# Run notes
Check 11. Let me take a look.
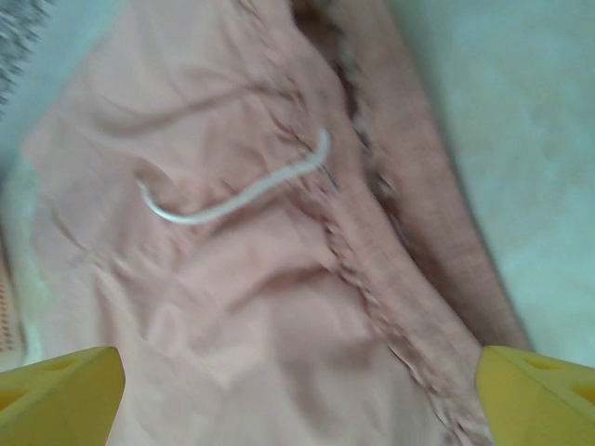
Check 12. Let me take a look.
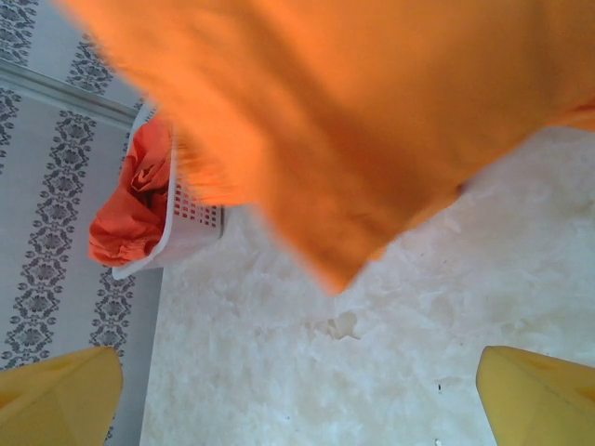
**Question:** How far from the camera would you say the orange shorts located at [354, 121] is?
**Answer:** around 16.4 centimeters

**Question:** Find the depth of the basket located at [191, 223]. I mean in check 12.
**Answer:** around 53.8 centimeters

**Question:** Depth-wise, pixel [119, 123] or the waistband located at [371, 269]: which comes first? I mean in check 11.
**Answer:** the waistband located at [371, 269]

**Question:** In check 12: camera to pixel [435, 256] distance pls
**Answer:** around 30.1 centimeters

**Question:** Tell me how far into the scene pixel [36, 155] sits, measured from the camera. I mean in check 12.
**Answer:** around 71.4 centimeters

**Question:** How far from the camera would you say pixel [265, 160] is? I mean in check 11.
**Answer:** around 25.6 centimeters

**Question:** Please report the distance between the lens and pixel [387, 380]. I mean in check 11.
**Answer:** around 18.6 centimeters

